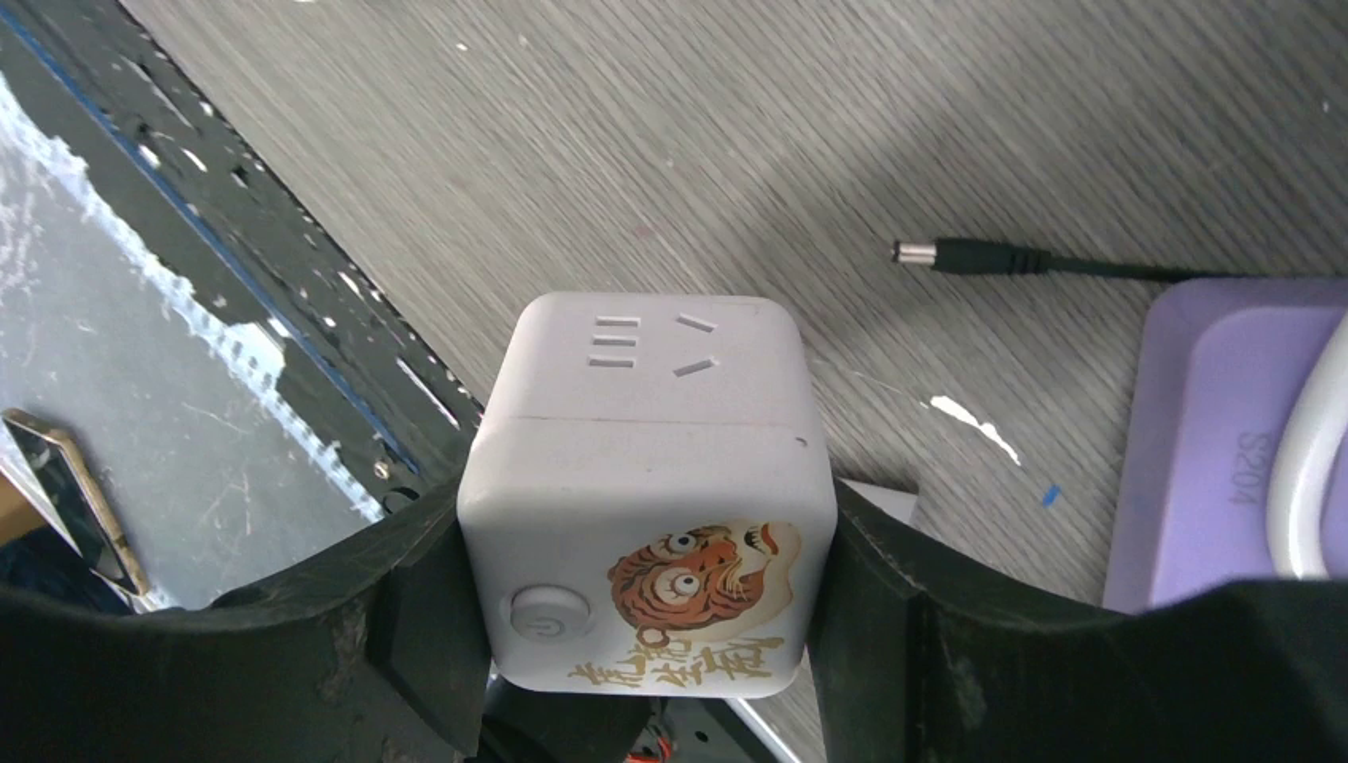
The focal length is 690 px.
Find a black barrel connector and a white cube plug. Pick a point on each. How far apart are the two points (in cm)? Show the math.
Black barrel connector: at (951, 256), depth ≈ 16.1 cm
White cube plug: at (649, 477), depth ≈ 9.7 cm
Offset across the image ≈ 8.2 cm
Depth offset = 16.1 - 9.7 = 6.4 cm
Straight-line distance = √(offset across the image² + depth offset²) = √(8.2² + 6.4²) = 10.4 cm
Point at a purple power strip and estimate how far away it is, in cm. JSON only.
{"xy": [1216, 429], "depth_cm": 12.5}
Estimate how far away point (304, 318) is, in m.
0.31
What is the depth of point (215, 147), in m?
0.28
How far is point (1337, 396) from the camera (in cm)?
11.0
